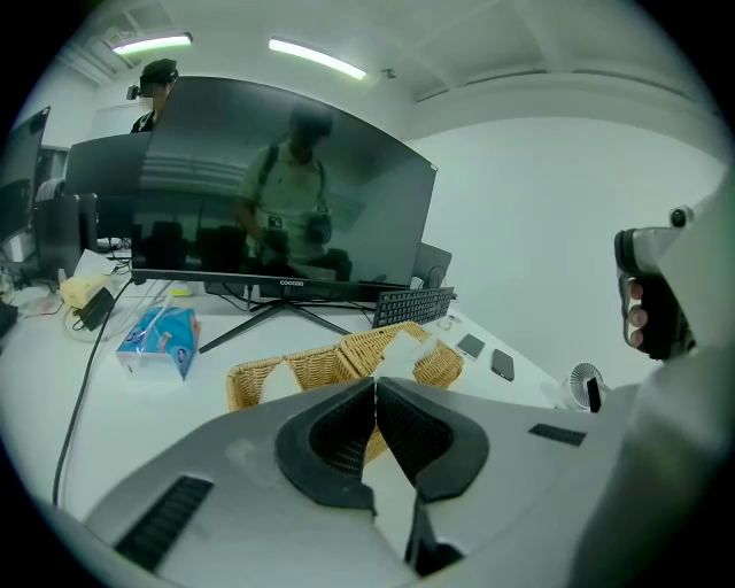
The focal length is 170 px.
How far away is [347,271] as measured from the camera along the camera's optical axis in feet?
1.212

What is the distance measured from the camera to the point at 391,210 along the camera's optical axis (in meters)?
0.373

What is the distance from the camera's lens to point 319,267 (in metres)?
0.334

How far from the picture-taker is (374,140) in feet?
0.968

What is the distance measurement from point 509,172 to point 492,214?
0.423m

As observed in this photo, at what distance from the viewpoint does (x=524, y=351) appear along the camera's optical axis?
0.945 m

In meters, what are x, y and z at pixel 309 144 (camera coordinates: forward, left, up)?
(0.242, 0.107, 0.265)

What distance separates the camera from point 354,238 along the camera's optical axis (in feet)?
1.155

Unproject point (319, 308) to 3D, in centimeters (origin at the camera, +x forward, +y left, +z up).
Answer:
(48.4, 14.4, -4.5)

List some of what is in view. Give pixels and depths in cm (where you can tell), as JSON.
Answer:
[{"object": "monitor", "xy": [275, 195], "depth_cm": 24.9}, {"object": "tissue", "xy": [397, 350]}, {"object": "box", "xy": [334, 365], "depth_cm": 22.4}]

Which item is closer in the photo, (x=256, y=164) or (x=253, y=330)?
(x=256, y=164)

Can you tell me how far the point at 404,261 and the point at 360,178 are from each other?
22.8 cm

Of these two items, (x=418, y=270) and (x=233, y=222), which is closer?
(x=233, y=222)

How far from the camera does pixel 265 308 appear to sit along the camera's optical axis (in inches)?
15.29

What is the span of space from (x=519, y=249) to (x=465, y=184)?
86.9 cm

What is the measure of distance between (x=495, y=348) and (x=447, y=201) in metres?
1.621

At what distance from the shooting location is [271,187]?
242 millimetres

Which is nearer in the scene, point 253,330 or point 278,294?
point 253,330
